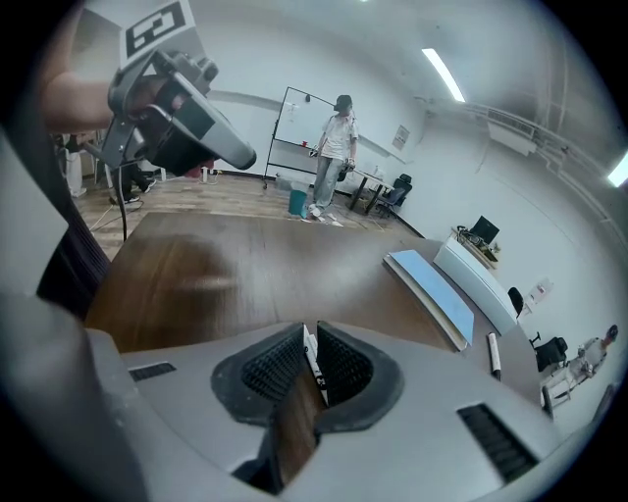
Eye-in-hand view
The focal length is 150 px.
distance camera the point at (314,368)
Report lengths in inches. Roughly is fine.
around 4 inches
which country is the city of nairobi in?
nairobi is in kenya.
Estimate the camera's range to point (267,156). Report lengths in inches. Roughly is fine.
around 96 inches
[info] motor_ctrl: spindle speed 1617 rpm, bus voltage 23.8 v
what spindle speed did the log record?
the log recorded a spindle speed of 1617 rpm.
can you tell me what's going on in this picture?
a gripper is held over a dark brown table with a light blue box-like object on it, in a white-walled room with people and a whiteboard in the background.
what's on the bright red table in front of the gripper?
the table is actually dark brown, and there's a light blue and white box-like object on it.
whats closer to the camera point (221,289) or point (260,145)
point (221,289)
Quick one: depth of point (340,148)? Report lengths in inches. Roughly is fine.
around 69 inches
